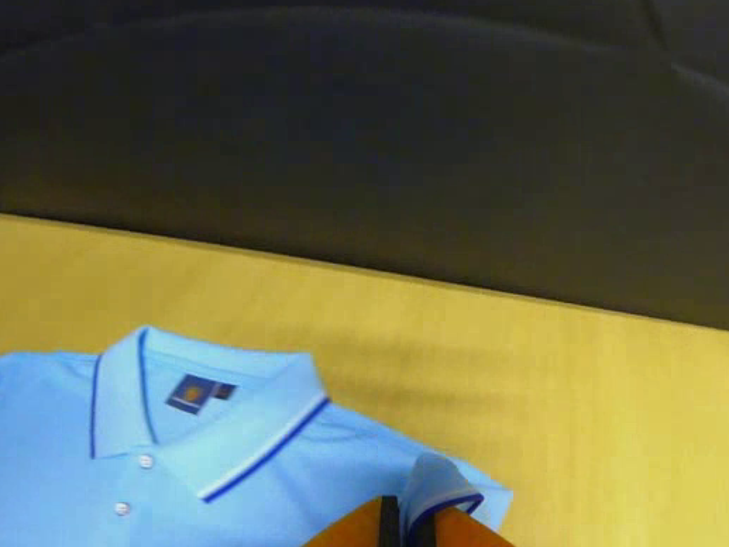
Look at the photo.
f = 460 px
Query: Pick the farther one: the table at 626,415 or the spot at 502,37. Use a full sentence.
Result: Between the table at 626,415 and the spot at 502,37, the object deeper in the scene is the table at 626,415.
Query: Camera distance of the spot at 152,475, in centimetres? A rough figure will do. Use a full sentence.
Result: The camera sees the spot at 152,475 at a depth of 21 centimetres.
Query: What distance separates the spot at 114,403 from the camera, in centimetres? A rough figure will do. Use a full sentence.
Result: Measured from the camera, the spot at 114,403 is 26 centimetres away.
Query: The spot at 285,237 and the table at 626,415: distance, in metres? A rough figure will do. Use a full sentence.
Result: The distance separating the spot at 285,237 and the table at 626,415 is roughly 0.30 metres.
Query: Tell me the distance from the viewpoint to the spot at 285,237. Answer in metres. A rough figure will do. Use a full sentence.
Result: The spot at 285,237 sits 0.38 metres from the camera.
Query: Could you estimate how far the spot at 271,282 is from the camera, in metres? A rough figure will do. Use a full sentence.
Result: The distance between the lens and the spot at 271,282 is 0.37 metres.
